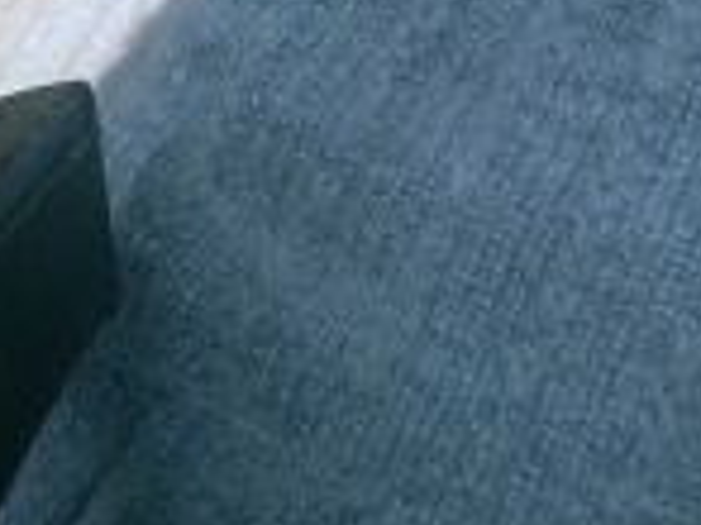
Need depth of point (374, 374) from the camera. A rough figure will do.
10 cm
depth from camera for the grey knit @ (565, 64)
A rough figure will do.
10 cm
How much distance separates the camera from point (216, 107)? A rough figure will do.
11 cm
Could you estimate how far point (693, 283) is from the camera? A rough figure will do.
10 cm
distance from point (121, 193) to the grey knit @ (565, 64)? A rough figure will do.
5 cm
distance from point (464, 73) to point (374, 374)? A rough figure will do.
3 cm
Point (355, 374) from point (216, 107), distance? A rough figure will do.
3 cm
